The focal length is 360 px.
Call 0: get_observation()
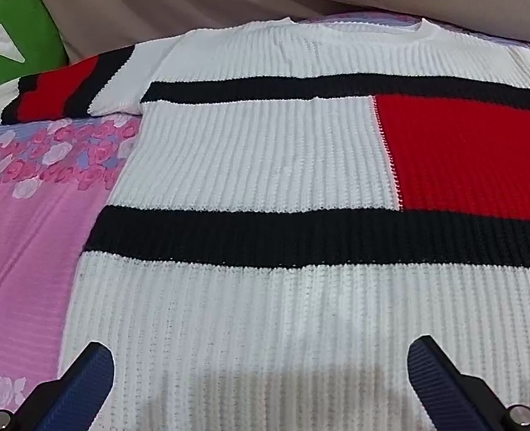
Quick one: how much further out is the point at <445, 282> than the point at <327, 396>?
~1.1 inches
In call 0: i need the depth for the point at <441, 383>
~3.3 inches
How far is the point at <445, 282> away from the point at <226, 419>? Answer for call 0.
~5.6 inches
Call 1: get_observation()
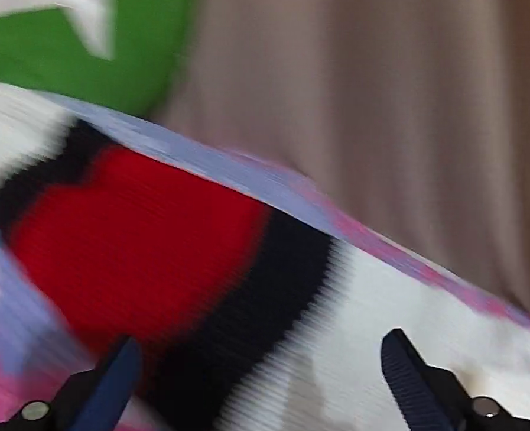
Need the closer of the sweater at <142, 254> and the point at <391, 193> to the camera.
the sweater at <142, 254>
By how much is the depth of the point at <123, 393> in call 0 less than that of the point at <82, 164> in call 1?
1.4 inches
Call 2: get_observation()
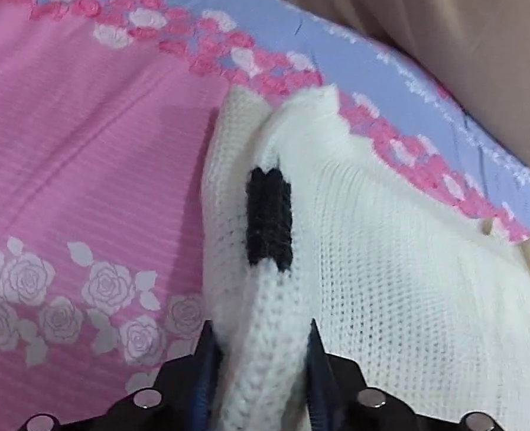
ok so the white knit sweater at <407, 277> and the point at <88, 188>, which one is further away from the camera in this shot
the white knit sweater at <407, 277>
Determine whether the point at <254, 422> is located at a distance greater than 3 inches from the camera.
yep
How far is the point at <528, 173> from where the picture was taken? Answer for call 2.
~23.9 inches
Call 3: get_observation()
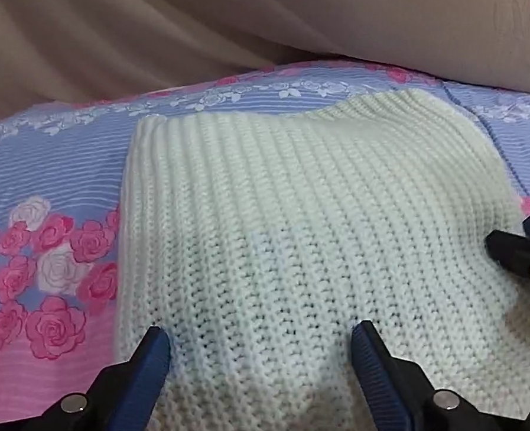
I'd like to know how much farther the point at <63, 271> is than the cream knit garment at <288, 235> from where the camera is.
~2.4 inches
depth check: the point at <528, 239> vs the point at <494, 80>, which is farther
the point at <494, 80>
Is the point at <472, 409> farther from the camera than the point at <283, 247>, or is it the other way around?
the point at <283, 247>
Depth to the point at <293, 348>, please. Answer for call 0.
~7.0 inches
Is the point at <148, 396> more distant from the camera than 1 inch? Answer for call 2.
yep
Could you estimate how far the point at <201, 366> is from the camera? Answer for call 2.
~3.6 inches
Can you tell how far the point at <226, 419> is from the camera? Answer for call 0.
~6.2 inches
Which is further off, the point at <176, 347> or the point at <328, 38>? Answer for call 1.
the point at <328, 38>
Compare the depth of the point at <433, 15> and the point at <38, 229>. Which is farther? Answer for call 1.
the point at <433, 15>
